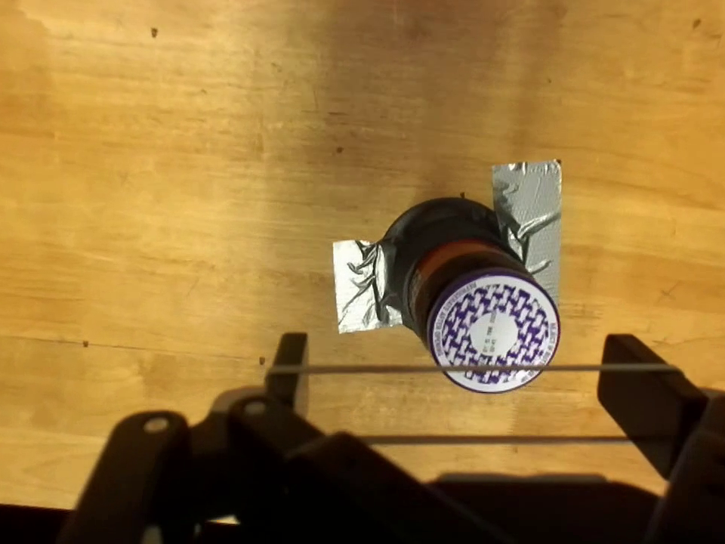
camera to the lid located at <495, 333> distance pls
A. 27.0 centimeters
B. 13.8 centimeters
A
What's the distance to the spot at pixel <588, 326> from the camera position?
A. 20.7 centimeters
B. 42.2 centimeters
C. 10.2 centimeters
B
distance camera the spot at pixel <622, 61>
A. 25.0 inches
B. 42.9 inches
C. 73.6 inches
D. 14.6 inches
D
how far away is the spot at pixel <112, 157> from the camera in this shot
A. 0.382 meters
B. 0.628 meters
A
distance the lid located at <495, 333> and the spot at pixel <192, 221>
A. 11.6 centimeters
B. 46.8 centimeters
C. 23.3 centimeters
C
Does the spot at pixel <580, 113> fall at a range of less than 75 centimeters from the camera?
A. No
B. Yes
B
